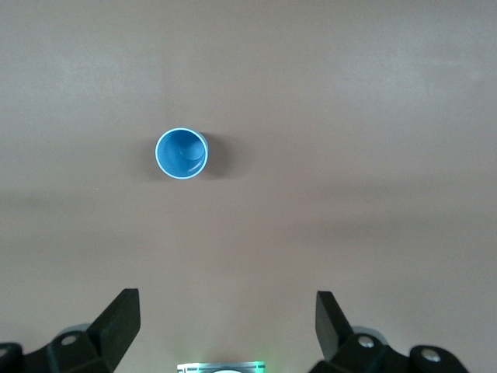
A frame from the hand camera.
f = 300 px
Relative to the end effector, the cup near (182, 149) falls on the left.
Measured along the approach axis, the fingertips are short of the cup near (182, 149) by 16 inches.
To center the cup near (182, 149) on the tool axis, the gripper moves 4 inches left and 3 inches up.
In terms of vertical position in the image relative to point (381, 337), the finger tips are further up.
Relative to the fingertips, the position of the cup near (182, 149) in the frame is higher.
